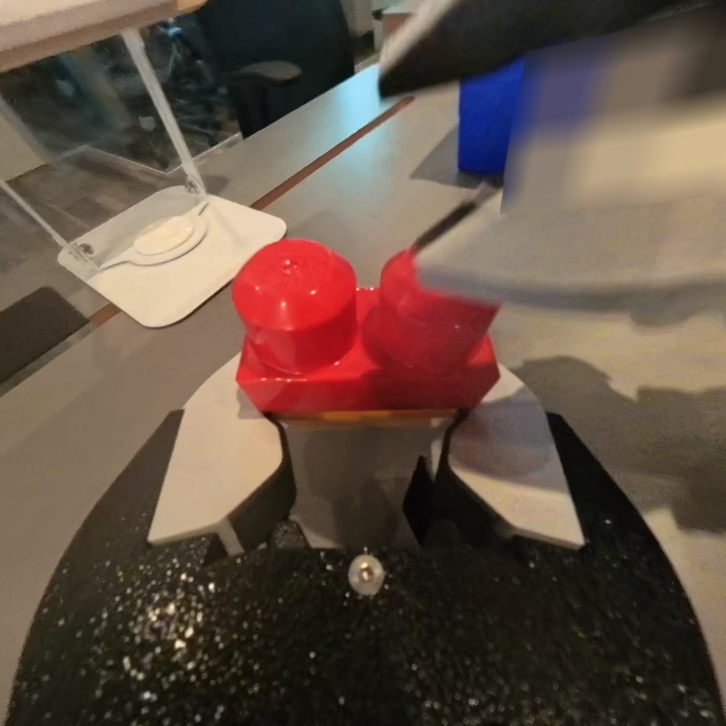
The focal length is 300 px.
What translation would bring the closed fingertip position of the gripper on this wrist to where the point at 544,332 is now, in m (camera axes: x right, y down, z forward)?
(0.124, -0.012, 0.065)

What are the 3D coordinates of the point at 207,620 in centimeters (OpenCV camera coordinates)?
(-2.3, 3.8, 4.5)

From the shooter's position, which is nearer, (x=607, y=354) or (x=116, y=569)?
(x=116, y=569)

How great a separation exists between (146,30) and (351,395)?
333.0 cm

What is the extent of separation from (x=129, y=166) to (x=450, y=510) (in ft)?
10.511

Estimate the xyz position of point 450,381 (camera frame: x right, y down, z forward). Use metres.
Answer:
(0.021, 0.004, 0.073)

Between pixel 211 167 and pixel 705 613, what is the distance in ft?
1.949

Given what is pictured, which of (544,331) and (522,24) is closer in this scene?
(522,24)

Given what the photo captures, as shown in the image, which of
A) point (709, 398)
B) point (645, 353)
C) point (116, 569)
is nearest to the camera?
point (116, 569)

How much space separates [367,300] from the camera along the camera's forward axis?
8.2 centimetres

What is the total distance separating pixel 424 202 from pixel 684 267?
32.3cm

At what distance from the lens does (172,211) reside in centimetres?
35.4

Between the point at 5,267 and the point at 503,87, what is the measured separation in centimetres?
254.6

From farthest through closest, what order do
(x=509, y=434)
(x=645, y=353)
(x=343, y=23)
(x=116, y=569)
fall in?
(x=343, y=23) > (x=645, y=353) > (x=509, y=434) > (x=116, y=569)

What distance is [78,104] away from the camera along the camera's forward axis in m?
2.643

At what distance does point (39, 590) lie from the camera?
6.22 inches

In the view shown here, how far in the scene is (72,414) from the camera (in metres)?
0.218

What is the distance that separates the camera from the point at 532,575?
0.051 meters

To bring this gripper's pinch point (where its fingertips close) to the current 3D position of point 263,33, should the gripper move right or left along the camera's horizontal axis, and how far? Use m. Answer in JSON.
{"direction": "left", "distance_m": 0.271}

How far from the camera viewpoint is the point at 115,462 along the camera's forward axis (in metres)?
0.193

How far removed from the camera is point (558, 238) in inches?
1.43

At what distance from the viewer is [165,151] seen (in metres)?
2.338

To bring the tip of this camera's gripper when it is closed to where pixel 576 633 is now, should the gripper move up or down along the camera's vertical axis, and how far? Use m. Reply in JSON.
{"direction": "down", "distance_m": 0.048}

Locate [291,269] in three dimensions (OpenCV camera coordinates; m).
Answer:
(-0.015, -0.019, 0.063)

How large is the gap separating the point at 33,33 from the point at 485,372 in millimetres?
328

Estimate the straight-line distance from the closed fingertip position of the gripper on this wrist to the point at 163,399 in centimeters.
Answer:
16.3

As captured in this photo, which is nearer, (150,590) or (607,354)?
(150,590)
